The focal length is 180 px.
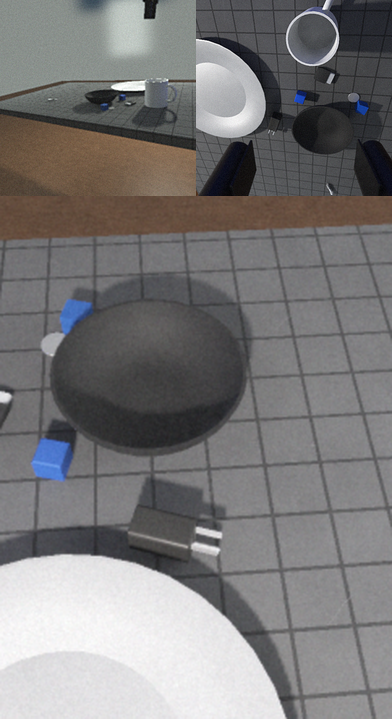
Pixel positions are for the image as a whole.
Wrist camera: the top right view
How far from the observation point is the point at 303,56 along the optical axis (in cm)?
30.6

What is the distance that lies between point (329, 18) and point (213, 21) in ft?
0.831

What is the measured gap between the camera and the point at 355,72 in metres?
0.370

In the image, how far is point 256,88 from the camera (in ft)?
1.369

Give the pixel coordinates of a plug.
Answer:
(324, 75)

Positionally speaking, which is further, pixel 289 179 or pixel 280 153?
pixel 289 179

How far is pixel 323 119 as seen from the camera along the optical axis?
1.449 feet

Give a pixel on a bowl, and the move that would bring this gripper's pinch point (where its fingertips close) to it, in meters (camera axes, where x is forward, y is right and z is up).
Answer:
(322,129), offset (0.356, 0.068, -0.050)

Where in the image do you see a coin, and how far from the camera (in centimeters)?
(353, 97), 39.8 centimeters

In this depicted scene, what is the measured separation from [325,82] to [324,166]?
280mm

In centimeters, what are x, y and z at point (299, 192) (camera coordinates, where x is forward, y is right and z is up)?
(62.0, 1.8, -32.6)

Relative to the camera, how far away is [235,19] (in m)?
0.363

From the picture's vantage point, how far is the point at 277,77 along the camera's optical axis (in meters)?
0.412

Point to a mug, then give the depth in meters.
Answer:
(313, 36), 0.346 meters

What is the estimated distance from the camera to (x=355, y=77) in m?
0.376

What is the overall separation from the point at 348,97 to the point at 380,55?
0.111 metres

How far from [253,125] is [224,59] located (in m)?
0.177

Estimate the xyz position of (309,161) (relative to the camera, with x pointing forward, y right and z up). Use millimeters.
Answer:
(532, 46, -187)

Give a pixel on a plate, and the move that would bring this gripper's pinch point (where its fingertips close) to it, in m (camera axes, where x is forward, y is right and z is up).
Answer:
(215,89), offset (0.356, -0.203, 0.053)

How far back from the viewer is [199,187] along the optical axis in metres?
0.722

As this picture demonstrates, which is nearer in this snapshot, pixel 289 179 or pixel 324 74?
pixel 324 74

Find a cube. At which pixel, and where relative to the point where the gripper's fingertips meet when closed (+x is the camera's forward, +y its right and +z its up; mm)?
(361,107), offset (284, 141, 11)
